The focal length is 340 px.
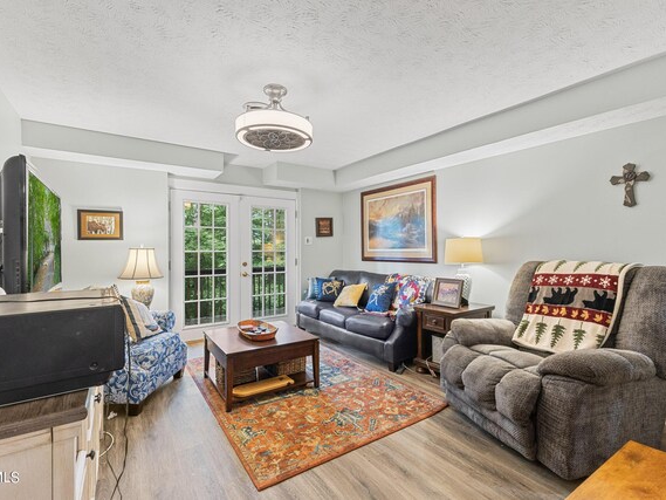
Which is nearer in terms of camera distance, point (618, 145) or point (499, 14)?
point (499, 14)

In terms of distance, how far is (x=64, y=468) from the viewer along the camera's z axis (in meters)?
0.82

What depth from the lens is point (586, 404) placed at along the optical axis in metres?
1.68

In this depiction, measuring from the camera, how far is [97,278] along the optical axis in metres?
3.61

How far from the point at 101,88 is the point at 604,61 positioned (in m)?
3.24

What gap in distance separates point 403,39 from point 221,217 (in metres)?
3.31

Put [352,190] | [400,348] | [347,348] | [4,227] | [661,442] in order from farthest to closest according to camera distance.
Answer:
[352,190]
[347,348]
[400,348]
[661,442]
[4,227]

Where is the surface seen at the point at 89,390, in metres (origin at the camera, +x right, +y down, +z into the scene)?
(-0.66, 0.38, 0.93)

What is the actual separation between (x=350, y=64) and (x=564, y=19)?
1.11 m

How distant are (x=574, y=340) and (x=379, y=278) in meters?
2.26

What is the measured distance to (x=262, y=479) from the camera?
1759mm

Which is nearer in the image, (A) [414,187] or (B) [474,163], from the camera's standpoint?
(B) [474,163]

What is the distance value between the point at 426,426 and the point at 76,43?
3.08 meters

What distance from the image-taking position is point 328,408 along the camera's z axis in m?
2.52

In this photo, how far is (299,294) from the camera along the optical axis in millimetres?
5108

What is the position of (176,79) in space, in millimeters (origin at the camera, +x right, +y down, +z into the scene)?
(-1025, -1116, 2235)

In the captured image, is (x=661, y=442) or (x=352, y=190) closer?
(x=661, y=442)

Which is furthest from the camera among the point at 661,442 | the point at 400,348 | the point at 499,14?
the point at 400,348

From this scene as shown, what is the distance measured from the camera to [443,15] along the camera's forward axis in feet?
5.47

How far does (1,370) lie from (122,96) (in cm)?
235

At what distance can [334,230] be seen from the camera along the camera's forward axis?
17.7ft

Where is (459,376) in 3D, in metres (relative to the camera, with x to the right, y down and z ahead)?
(0.82, 0.82, 2.21)

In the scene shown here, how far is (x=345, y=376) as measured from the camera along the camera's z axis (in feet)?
10.2
